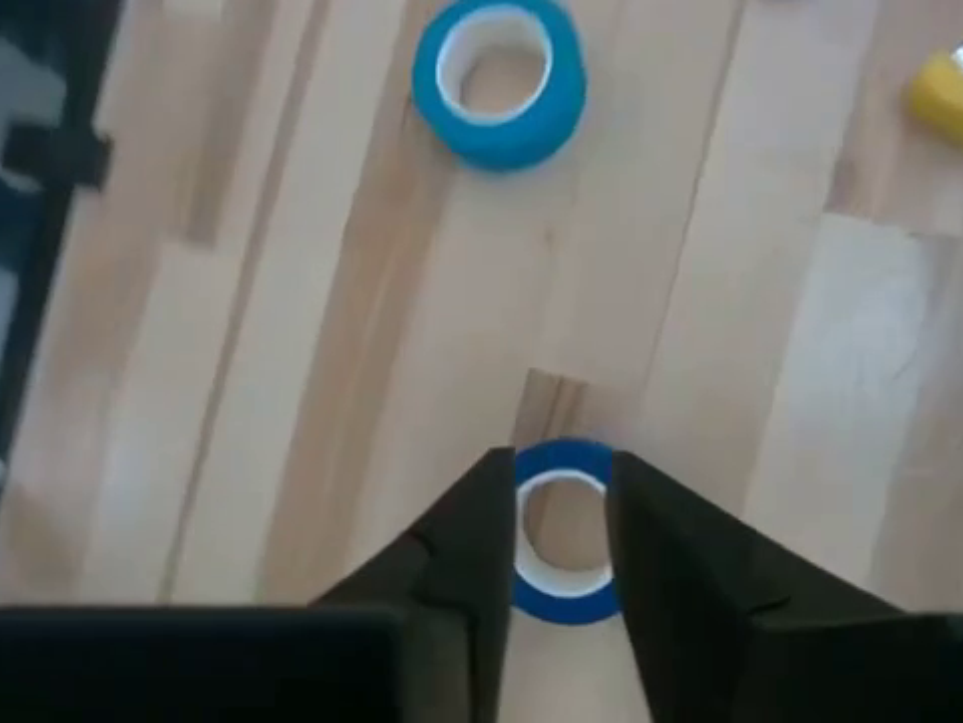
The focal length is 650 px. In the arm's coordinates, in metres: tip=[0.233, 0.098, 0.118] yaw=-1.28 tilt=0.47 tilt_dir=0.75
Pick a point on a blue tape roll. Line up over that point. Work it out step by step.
Blue tape roll: pixel (510, 139)
Where the gripper would land: (608, 436)
Offset right in the picture ≈ -0.033 m
Offset up in the picture ≈ 0.106 m
Picture right, in the arm's axes = (cos(yaw), sin(yaw)) = (cos(-1.28), sin(-1.28)) = (0.287, -0.958)
Picture up, in the arm's axes = (-sin(yaw), cos(yaw)) = (0.958, 0.287)
Move = offset right * picture right + offset up * picture up = -0.033 * (0.287, -0.958) + 0.106 * (0.958, 0.287) = (0.092, 0.062) m
Goal = tip + move = (0.233, 0.098) + (0.092, 0.062) = (0.325, 0.160) m
Length of the move = sqrt(0.092^2 + 0.062^2) = 0.111 m
Lined up before moving (within 0.02 m)? 0.111 >= 0.02, so no
